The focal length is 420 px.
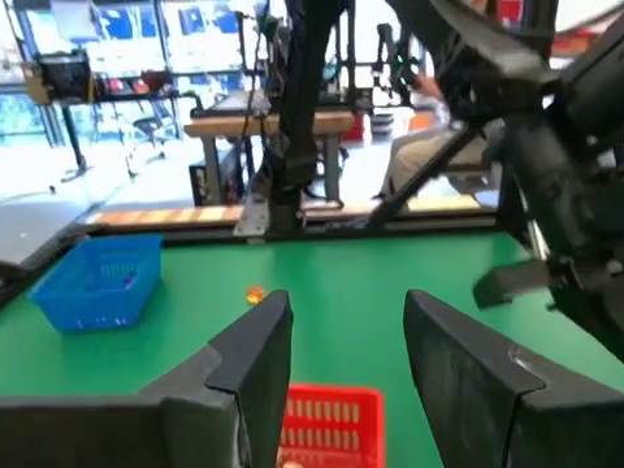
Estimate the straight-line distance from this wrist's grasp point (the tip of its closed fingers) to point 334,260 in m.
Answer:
0.506

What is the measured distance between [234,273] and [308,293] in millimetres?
119

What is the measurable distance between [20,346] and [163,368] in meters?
0.176

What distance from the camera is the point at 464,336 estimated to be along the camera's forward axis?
0.256 feet

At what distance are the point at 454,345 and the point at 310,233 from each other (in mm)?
600

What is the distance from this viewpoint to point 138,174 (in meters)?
3.727

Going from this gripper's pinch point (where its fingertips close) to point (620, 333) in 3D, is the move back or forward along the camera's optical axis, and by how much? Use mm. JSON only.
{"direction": "forward", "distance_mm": 173}

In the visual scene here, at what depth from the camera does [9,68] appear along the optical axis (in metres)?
3.551

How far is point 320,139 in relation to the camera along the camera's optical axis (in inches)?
76.62

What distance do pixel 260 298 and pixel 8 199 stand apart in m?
3.643

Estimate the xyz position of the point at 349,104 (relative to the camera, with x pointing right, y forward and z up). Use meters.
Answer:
(0.171, 1.954, 0.598)

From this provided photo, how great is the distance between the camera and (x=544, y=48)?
1.816ft

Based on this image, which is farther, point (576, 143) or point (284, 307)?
point (576, 143)

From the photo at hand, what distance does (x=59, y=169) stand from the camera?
3670 millimetres

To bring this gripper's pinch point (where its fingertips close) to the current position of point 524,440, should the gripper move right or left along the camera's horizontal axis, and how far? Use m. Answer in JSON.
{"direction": "right", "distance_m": 0.019}

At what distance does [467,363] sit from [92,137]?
420.3cm

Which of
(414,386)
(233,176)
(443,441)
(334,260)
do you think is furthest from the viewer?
(233,176)

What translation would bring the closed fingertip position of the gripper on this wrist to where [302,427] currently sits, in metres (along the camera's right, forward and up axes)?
(-0.017, 0.204, -0.125)

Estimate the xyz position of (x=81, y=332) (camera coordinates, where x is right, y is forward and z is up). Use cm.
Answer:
(-26.3, 47.3, -11.2)

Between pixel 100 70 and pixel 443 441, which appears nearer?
pixel 443 441

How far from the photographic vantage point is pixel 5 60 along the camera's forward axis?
351.4 centimetres

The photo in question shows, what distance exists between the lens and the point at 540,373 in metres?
0.063

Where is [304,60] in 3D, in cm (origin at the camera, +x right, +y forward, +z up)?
(-0.9, 53.1, 21.8)

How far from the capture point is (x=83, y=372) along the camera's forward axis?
0.410m

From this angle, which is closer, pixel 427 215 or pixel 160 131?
pixel 427 215

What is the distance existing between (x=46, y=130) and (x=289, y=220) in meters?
3.934

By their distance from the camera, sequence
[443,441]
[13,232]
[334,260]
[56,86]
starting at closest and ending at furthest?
[443,441]
[334,260]
[13,232]
[56,86]
